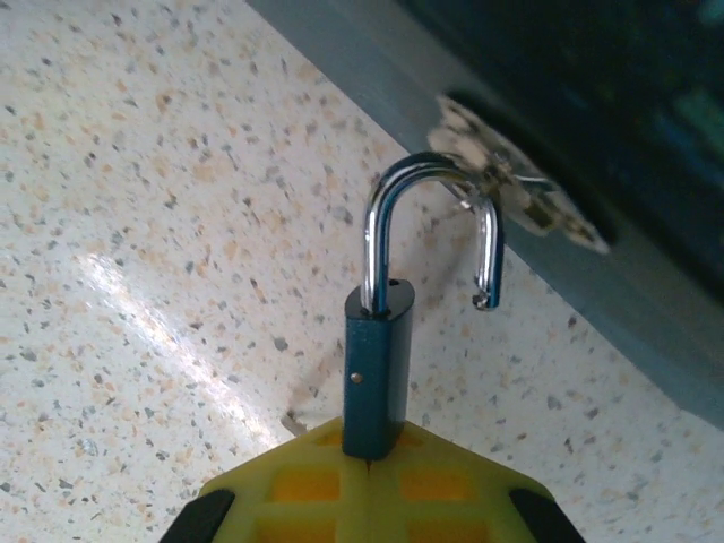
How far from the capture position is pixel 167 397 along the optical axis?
0.388 ft

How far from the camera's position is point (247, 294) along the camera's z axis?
0.11 meters

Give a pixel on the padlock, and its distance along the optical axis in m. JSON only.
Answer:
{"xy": [376, 362], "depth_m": 0.068}

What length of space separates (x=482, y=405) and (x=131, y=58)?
0.12m

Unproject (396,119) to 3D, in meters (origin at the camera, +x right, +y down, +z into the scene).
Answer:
(0.007, -0.033, 0.092)

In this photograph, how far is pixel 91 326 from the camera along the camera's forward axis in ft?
0.39

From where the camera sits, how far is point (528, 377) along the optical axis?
0.11 meters

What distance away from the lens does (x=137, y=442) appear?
0.12 metres

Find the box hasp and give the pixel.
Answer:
(503, 192)

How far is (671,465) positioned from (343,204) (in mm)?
106

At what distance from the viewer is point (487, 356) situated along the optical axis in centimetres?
11.1

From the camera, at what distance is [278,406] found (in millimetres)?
116

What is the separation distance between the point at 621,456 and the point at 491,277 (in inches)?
2.93

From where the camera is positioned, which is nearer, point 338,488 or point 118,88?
point 338,488

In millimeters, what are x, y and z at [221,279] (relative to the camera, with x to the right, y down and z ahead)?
(-37, 1, 114)

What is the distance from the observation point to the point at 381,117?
100 millimetres

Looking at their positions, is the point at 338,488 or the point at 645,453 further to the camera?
the point at 645,453

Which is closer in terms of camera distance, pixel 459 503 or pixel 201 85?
pixel 459 503

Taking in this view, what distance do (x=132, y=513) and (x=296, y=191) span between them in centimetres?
10.0
